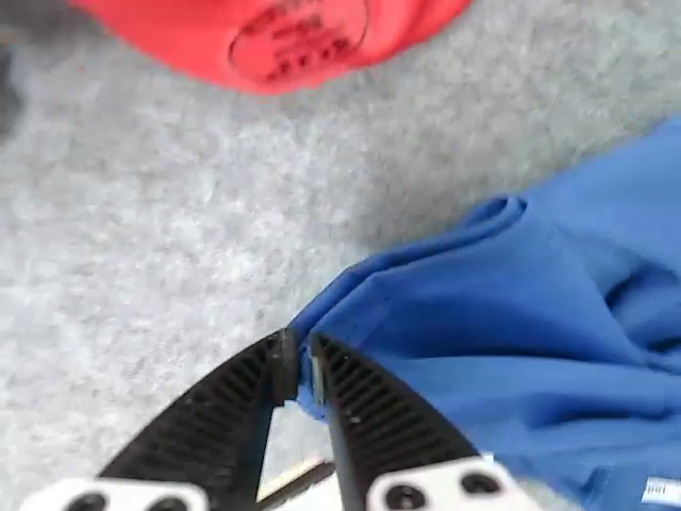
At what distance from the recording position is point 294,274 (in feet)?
0.57

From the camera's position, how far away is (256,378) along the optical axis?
0.350 ft

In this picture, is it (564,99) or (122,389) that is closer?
(564,99)

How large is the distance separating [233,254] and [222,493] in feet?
0.34

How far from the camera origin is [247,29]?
0.10 metres

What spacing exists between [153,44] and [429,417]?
9.3 centimetres

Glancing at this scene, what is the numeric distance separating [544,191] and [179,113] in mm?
114

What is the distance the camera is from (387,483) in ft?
0.24

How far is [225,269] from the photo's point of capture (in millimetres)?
173

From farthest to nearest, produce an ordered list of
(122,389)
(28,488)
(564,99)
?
(28,488) → (122,389) → (564,99)

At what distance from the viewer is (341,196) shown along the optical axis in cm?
15.9

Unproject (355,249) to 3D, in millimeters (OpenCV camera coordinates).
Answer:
(10, -1, 170)

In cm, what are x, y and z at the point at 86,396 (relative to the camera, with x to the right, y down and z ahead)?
(-10.1, 6.1, 20.4)

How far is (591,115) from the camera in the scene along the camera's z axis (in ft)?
0.48

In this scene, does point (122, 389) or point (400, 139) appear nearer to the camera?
point (400, 139)

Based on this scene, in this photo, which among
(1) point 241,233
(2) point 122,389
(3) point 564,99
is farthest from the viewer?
(2) point 122,389

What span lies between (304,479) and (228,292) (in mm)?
119

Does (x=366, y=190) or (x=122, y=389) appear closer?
(x=366, y=190)

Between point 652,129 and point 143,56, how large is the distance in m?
0.15

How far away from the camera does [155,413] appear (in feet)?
0.69

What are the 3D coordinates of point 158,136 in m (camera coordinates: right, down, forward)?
(-0.052, -0.035, 0.147)

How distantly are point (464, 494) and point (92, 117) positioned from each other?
13.7 centimetres

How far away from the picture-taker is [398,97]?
0.14m
